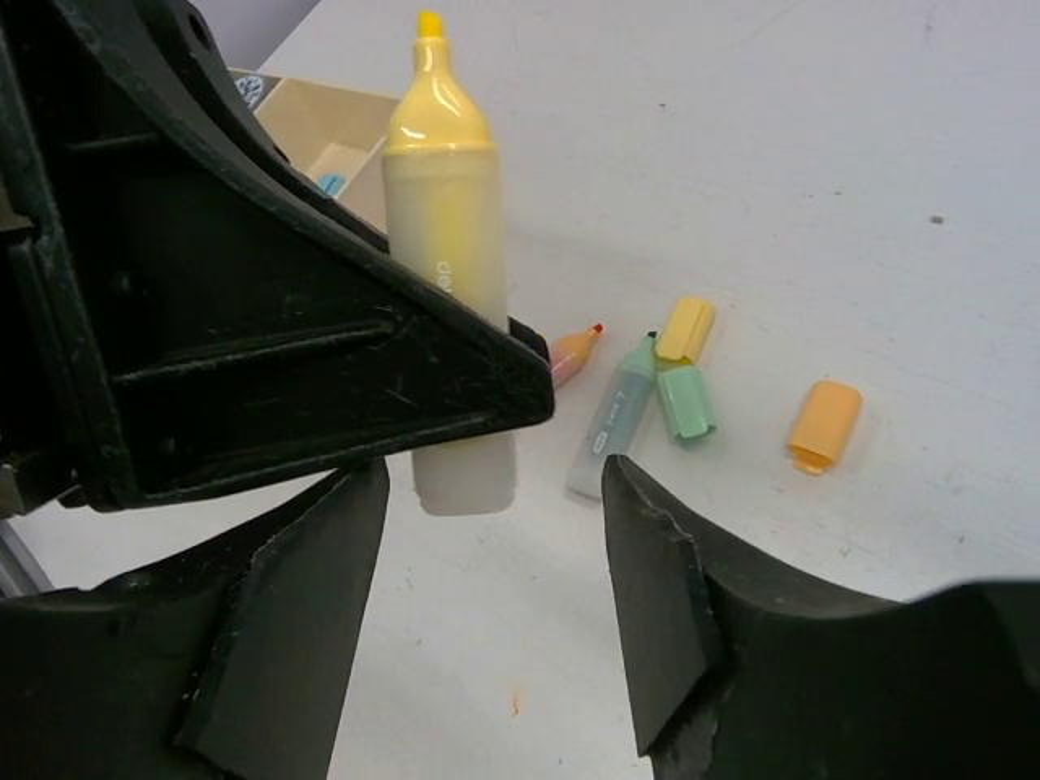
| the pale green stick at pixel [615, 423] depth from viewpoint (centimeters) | 35 |
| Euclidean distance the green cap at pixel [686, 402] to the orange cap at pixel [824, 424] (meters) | 0.07 |
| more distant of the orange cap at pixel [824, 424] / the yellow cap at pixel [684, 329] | yellow cap |
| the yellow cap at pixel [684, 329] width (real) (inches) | 1 |
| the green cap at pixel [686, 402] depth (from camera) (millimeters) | 335 |
